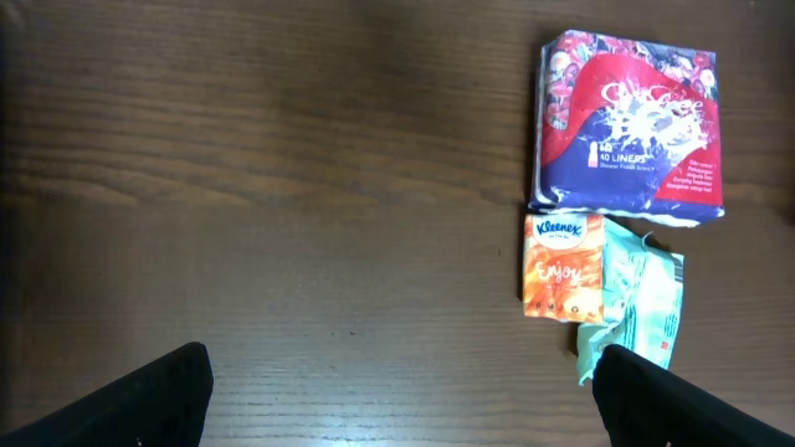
- Before approaching the purple liner pack, how far must I move horizontally and vertically to be lined up? Reply in plain English.
- Lining up the fingers on the purple liner pack means moving them 150 mm to the right and 15 mm up.
- Work out how far the gripper fingertips are from the glossy orange packet at pixel (564, 236). Reply in plain English.
- The gap between the jaw tips and the glossy orange packet at pixel (564, 236) is about 219 mm.
- How far ahead of your fingertips is the teal packet at pixel (644, 271), counting only the way the gripper faces? Reply in plain English.
- The forward distance from the fingertips along the gripper's axis to the teal packet at pixel (644, 271) is 172 mm.
